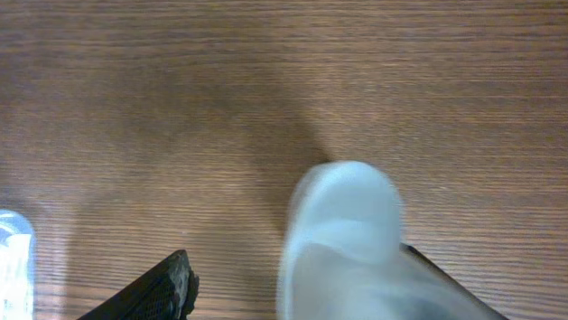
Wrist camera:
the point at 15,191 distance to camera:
18.1cm
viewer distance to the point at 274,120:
17.7cm
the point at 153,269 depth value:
7.9cm
